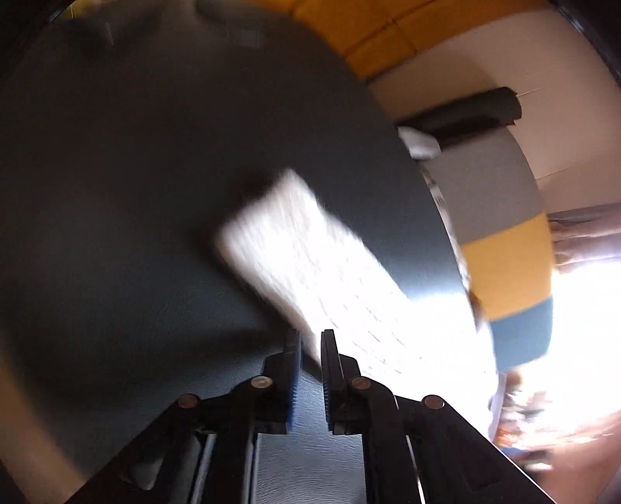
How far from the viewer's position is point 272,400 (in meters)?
0.075

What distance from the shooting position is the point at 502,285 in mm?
742

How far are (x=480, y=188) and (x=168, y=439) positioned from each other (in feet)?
3.265

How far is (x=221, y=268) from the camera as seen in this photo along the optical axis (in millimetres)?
132

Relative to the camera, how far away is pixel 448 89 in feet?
2.290

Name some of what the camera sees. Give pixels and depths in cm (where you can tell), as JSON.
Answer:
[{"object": "sleeve", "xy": [310, 263]}, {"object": "black table", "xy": [163, 186], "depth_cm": 11.9}]

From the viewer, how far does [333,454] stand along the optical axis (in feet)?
0.481

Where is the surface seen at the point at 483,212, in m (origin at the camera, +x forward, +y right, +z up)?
(0.702, 0.655, 0.222)

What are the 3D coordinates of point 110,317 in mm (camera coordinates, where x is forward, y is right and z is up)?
(87, -101, -23)

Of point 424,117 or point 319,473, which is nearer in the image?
point 319,473

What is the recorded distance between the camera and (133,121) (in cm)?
10.6

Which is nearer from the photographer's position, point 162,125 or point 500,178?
point 162,125

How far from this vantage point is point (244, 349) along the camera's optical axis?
128 millimetres

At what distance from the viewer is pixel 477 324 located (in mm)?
757

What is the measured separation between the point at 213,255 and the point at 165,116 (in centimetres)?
11.5

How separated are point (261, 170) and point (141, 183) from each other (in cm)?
9.0

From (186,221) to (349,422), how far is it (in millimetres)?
131

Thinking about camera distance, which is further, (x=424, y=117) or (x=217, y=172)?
(x=424, y=117)
